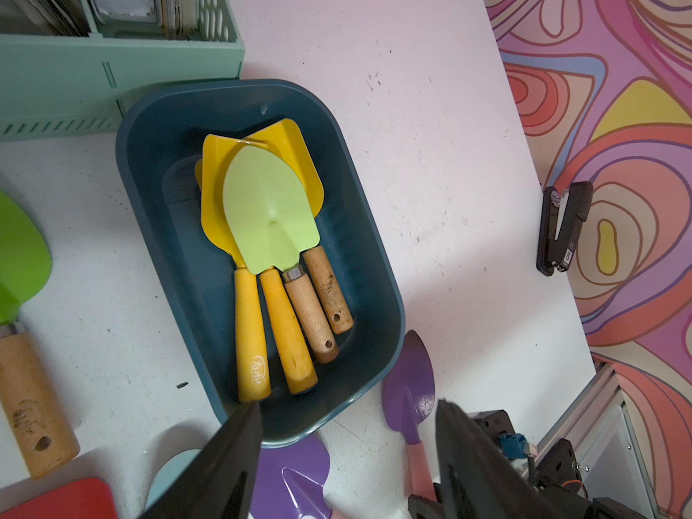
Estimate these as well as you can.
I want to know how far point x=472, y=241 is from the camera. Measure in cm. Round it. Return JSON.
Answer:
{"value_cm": 41}
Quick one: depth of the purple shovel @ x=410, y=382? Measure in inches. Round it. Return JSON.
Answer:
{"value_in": 13}
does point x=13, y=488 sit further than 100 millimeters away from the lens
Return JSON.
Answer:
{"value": true}
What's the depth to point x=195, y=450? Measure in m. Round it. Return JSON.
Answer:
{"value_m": 0.23}
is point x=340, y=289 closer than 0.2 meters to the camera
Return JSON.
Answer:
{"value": false}
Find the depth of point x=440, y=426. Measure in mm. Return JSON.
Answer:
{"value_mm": 91}
